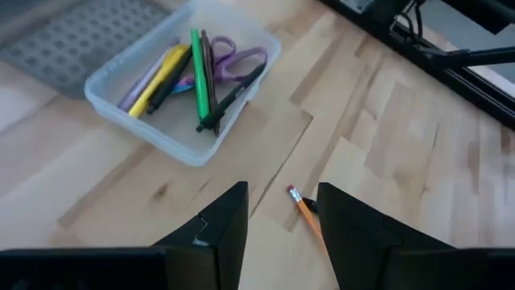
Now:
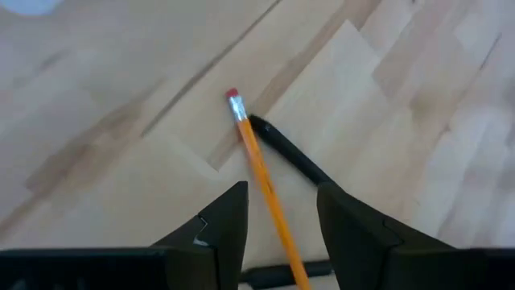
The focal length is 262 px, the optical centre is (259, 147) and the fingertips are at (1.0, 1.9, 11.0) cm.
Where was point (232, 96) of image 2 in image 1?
[291, 189]
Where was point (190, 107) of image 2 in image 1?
[270, 199]
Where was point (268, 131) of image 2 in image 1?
[314, 205]
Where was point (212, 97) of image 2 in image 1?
[280, 192]
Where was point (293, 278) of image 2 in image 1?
out of view
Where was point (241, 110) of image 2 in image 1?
[297, 195]
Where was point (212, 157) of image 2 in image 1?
[287, 224]
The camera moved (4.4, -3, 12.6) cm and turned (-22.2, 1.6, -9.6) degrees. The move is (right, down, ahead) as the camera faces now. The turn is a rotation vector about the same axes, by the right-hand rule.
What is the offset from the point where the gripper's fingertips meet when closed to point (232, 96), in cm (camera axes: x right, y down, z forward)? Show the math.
Same point in image 1: (291, 189)
Lens distortion: small
Corrected for the turn = (291, 189) rotated by (22.2, -1.6, 9.6) degrees = (285, 91)
Disparity in x = 285 - 232 = 53 px
Pixels from centre = 285 - 259 = 26 px
Depth = (focal length × move right - pixels from centre × move ahead) / disparity = (262 × 4.4 - 26 × 12.6) / 53 = (1152.8 - 327.6) / 53 = 825.2 / 53 = 15.6 cm
Right of the camera = (x - centre x) × depth / focal length = (232 - 259) × 15.6 / 262 = -1.6 cm
Down from the camera = (y - centre y) × depth / focal length = (96 - 147) × 15.6 / 262 = -3.0 cm
From the fingertips = (right, down, depth) - fingertips = (-1.6, -3.0, 15.6) - (1.0, 1.9, 11.0) = (-2.6, -4.9, 4.6) cm
Between the fingers? no
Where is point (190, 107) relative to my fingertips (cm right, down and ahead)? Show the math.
Same point in image 1: (270, 199)
Lens distortion: small
Corrected for the turn = (270, 199) rotated by (22.2, -1.6, 9.6) degrees = (262, 97)
Disparity in x = 262 - 190 = 72 px
Pixels from centre = 262 - 259 = 3 px
Depth = (focal length × move right - pixels from centre × move ahead) / disparity = (262 × 4.4 - 3 × 12.6) / 72 = (1152.8 - 37.8) / 72 = 1115 / 72 = 15.5 cm
Right of the camera = (x - centre x) × depth / focal length = (190 - 259) × 15.5 / 262 = -4.1 cm
Down from the camera = (y - centre y) × depth / focal length = (107 - 147) × 15.5 / 262 = -2.4 cm
From the fingertips = (right, down, depth) - fingertips = (-4.1, -2.4, 15.5) - (1.0, 1.9, 11.0) = (-5.1, -4.3, 4.5) cm
Between the fingers? no
